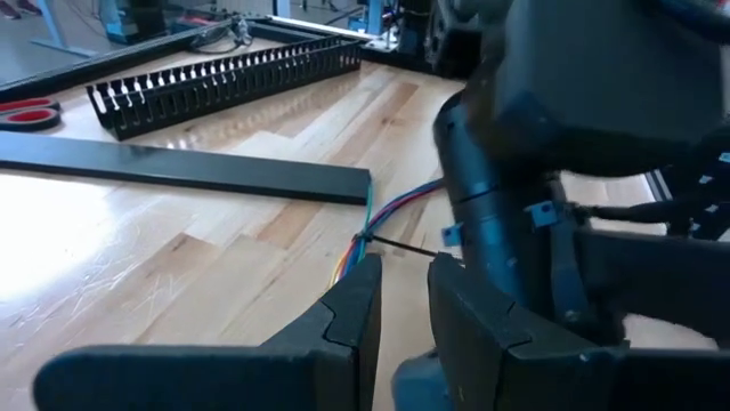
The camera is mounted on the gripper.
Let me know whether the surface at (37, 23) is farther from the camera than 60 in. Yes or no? Yes
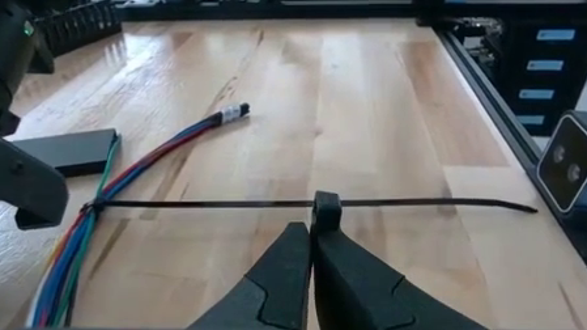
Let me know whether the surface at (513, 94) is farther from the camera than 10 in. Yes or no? Yes
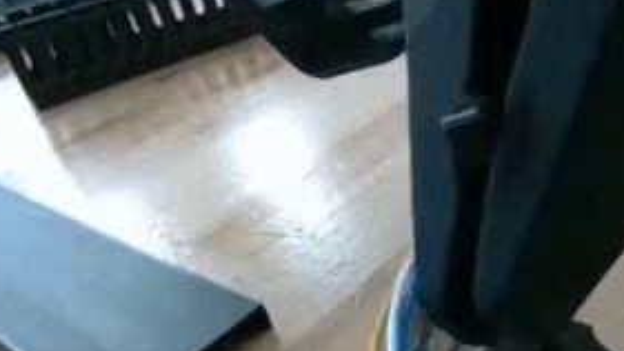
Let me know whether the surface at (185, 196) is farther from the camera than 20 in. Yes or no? No
